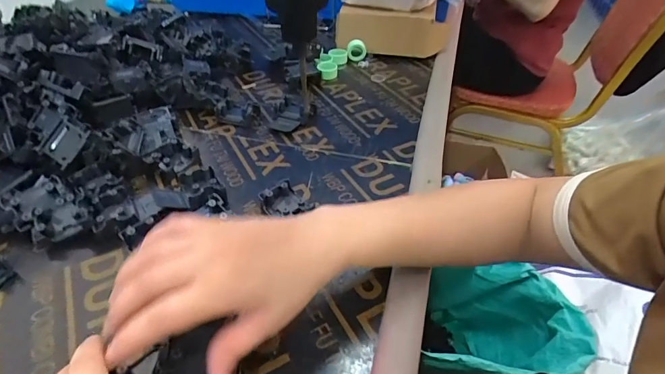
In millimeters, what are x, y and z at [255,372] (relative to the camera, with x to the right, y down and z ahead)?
(-58, 140, 296)

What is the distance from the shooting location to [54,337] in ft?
1.039

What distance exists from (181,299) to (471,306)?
28.73 inches

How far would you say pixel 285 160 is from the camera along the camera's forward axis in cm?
48.5

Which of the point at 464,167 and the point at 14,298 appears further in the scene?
the point at 464,167

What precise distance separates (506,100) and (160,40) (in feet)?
3.198

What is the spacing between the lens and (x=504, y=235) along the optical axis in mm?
346

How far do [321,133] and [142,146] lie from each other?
0.223 meters

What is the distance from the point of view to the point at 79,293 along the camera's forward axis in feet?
1.135

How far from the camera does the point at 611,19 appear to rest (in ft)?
3.649

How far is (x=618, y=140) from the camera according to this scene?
1473mm

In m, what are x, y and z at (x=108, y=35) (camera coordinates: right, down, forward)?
(-0.326, -0.221, 0.575)

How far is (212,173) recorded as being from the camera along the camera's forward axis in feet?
1.446

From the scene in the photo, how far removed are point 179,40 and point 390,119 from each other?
1.331ft

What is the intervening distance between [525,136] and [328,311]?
1183 mm

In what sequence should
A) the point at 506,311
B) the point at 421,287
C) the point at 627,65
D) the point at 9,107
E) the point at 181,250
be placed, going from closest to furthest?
the point at 181,250 < the point at 421,287 < the point at 9,107 < the point at 506,311 < the point at 627,65

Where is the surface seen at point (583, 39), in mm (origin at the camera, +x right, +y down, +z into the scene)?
(861, -505, 1350)

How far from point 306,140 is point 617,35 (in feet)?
3.316

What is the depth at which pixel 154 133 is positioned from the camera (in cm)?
48.2

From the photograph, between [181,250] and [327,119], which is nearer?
[181,250]

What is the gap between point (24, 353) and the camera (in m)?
0.308

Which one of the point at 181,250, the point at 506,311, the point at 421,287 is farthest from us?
the point at 506,311

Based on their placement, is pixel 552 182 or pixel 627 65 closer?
pixel 552 182
